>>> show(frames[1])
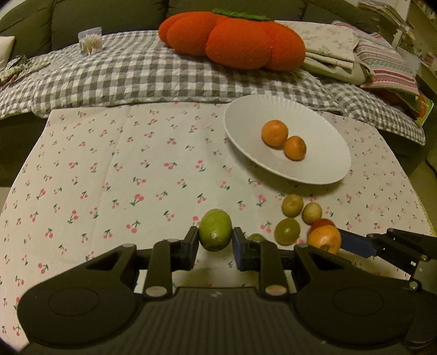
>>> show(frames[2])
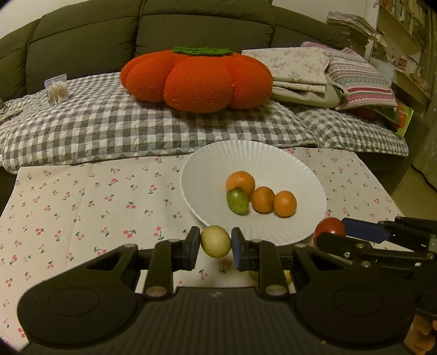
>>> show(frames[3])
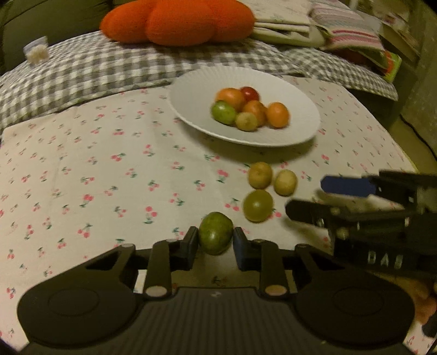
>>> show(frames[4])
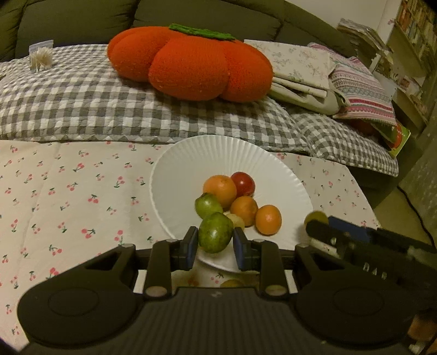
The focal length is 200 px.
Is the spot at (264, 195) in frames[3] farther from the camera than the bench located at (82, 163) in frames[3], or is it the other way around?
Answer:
the bench located at (82, 163) in frames[3]
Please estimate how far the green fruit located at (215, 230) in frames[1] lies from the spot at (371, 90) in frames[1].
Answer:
approximately 29.7 in
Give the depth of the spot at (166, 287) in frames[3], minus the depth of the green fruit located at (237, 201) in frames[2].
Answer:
-7.8 in
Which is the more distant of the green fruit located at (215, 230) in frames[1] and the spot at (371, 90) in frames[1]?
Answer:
the spot at (371, 90) in frames[1]
